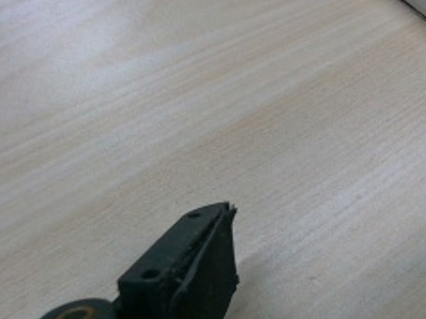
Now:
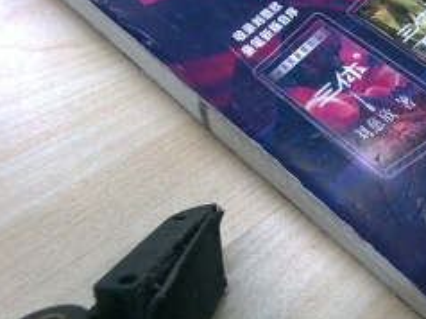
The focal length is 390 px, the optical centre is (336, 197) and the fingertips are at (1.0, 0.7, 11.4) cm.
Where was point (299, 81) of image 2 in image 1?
out of view
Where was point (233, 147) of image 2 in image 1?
out of view
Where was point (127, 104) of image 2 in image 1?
[372, 6]
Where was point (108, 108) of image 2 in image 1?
[359, 8]
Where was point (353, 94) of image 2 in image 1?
out of view
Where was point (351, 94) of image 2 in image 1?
out of view
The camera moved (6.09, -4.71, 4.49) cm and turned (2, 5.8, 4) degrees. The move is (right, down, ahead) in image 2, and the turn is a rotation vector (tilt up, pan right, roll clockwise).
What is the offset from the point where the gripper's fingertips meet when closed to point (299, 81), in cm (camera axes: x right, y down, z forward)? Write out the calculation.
In image 1: out of view, so can't triangulate
Depth ≈ 12.6 cm
Right of the camera = (x − centre x) × depth / focal length = (299 − 336) × 12.6 / 390 = -1.2 cm
Down from the camera = (y − centre y) × depth / focal length = (81 − 197) × 12.6 / 390 = -3.7 cm
From the fingertips = (right, down, depth) − fingertips = (-1.2, -3.7, 12.6) − (1.0, 0.7, 11.4) = (-2.2, -4.4, 1.2) cm
Is that point where the fingertips would close? no
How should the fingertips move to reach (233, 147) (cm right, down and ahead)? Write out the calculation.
In image 1: out of view, so can't triangulate
Depth ≈ 12.1 cm
Right of the camera = (x − centre x) × depth / focal length = (233 − 336) × 12.1 / 390 = -3.2 cm
Down from the camera = (y − centre y) × depth / focal length = (147 − 197) × 12.1 / 390 = -1.6 cm
From the fingertips = (right, down, depth) − fingertips = (-3.2, -1.6, 12.1) − (1.0, 0.7, 11.4) = (-4.2, -2.3, 0.7) cm
Is that point where the fingertips would close? no
